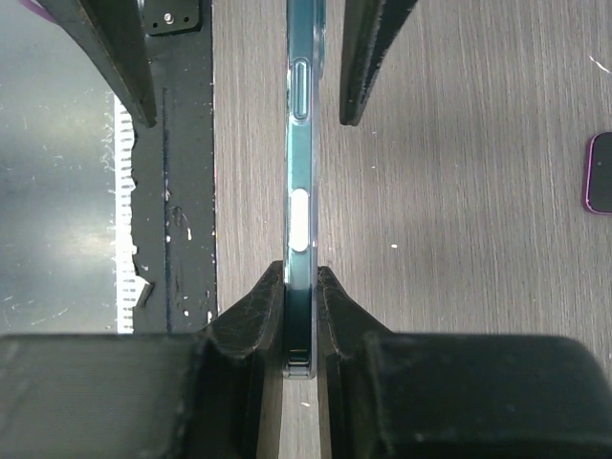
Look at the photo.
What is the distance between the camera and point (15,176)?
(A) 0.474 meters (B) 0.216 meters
(A) 0.474 meters
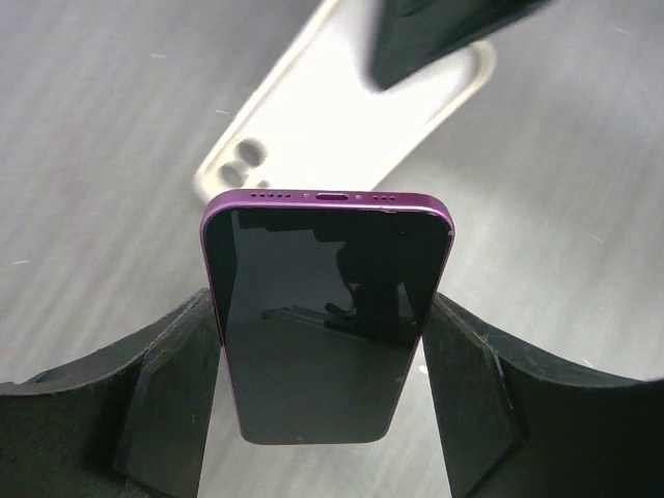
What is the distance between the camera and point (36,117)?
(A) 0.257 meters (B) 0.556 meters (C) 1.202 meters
(A) 0.257 meters
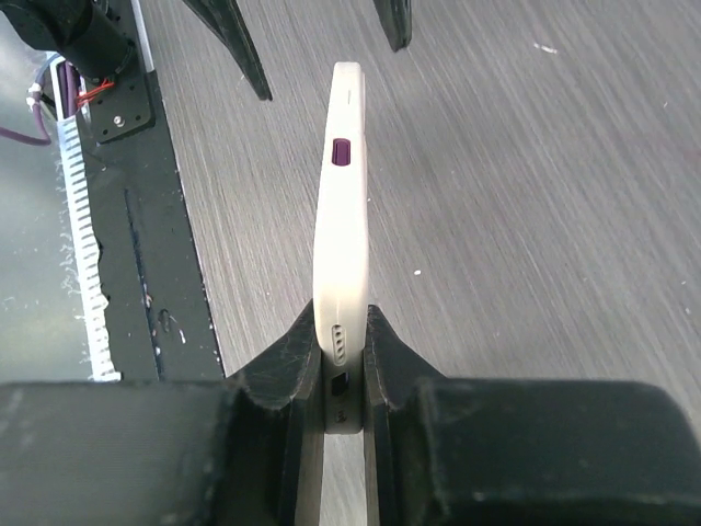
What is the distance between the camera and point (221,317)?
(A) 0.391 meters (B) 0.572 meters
(A) 0.391 meters
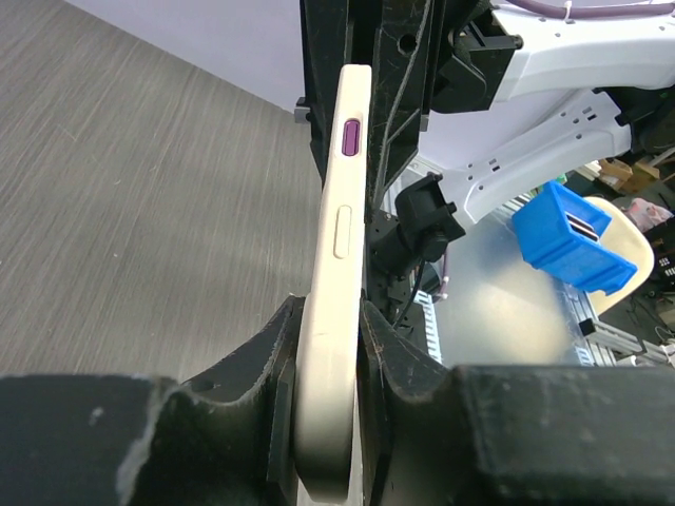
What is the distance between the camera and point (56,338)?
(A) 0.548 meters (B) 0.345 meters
(B) 0.345 meters
